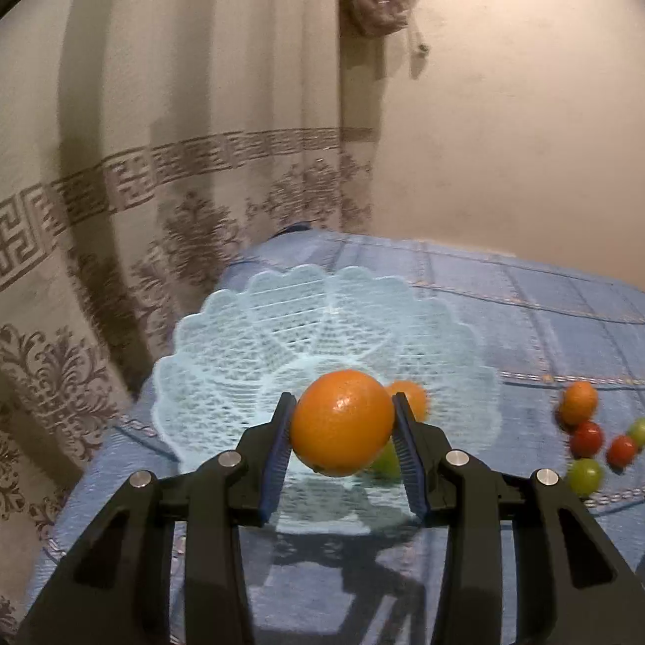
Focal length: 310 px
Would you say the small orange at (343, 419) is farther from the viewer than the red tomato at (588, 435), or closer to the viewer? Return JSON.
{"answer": "closer"}
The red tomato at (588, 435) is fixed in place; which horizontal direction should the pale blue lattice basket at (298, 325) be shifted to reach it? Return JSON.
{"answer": "right"}
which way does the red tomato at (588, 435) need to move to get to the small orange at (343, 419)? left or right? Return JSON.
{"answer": "left"}
